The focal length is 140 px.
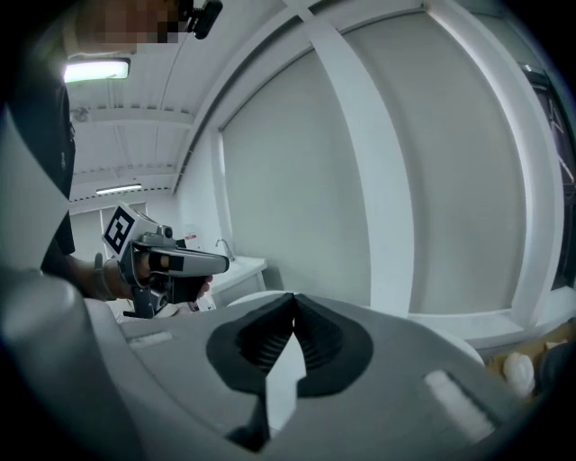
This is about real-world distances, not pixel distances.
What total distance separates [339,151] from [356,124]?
0.240 metres

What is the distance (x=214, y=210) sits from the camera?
5.548 ft

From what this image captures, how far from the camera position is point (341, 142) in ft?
2.577

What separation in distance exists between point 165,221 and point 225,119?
4.405m

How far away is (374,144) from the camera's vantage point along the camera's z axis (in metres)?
0.541

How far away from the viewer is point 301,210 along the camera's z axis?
105.5 cm

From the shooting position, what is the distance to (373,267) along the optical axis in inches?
25.03

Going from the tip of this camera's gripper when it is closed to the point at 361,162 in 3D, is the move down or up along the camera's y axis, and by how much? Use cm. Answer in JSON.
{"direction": "up", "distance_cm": 37.9}

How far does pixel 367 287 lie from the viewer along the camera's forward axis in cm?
81.6

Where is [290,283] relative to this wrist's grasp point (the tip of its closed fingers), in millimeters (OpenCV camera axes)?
(13, 480, 1135)

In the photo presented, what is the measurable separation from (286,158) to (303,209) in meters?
0.455

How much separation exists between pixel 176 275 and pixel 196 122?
2525 mm

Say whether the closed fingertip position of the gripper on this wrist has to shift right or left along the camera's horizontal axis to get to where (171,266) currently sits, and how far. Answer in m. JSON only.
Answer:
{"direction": "left", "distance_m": 0.149}

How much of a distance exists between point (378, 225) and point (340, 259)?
40.3 cm

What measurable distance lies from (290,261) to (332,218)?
0.553 meters

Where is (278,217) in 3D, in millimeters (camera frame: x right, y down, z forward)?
(-99, -90, 1216)

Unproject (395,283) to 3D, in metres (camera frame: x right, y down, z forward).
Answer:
(0.545, 0.287, 0.567)

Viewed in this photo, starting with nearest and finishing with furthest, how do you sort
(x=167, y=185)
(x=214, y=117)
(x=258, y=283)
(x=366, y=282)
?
(x=366, y=282)
(x=258, y=283)
(x=214, y=117)
(x=167, y=185)

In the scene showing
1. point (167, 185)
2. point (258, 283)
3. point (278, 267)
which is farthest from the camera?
point (167, 185)

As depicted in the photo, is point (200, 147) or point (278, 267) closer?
point (278, 267)

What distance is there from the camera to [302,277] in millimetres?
1143

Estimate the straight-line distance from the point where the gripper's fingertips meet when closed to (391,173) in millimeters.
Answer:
708

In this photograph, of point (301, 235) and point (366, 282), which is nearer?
point (366, 282)

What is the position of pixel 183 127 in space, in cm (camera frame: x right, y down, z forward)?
(-168.6, -158.6, 153.0)

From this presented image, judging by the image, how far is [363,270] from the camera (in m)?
0.825

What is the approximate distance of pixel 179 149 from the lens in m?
2.306
